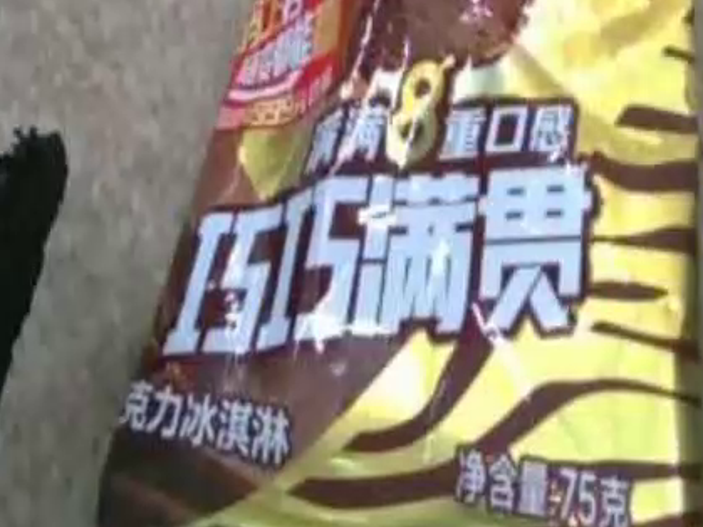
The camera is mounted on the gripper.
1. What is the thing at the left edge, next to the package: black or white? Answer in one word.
Black
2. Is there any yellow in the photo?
Yes, there is yellow in the photo.
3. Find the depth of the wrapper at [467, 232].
3.9 in
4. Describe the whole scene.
A shiny brown and yellow ice cream wrapper with large white Chinese lettering fills most of the view, lying on a plain greyish surface. It has dark wavy stripes on the right and a red patch near the top. Part of a dark object with a rough edge shows at the left side.
